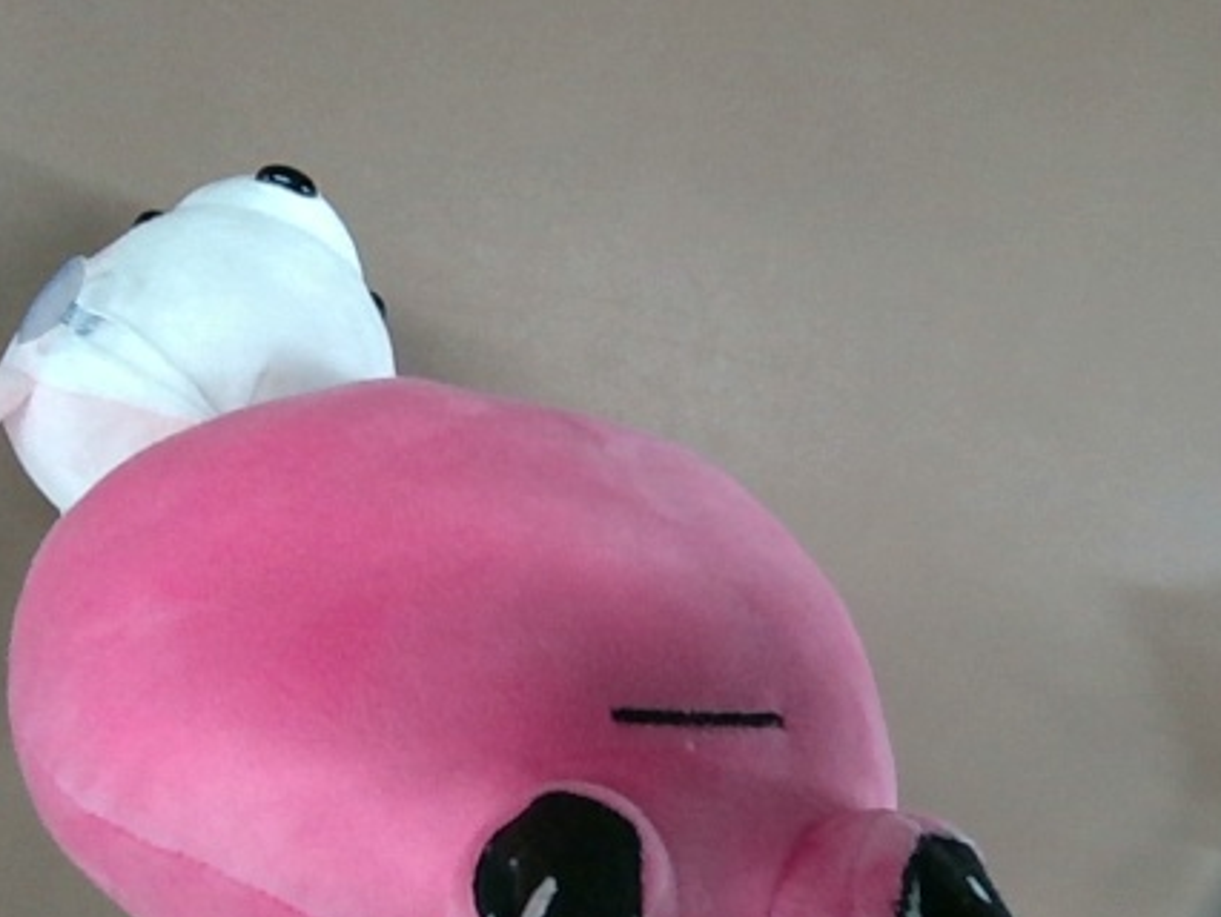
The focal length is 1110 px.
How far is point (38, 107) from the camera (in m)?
0.382
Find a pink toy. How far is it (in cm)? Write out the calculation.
Pixel: (356, 620)
Edges: (15, 643), (894, 794)
Apparent span = √((894 − 15)² + (794 − 643)²) = 892 px
Physical span ≈ 16.3 cm
Depth = focal length × physical span ÷ apparent span = 1110 × 16.3 ÷ 892 = 20.3 cm
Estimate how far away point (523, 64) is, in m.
0.444
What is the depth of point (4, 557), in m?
0.414
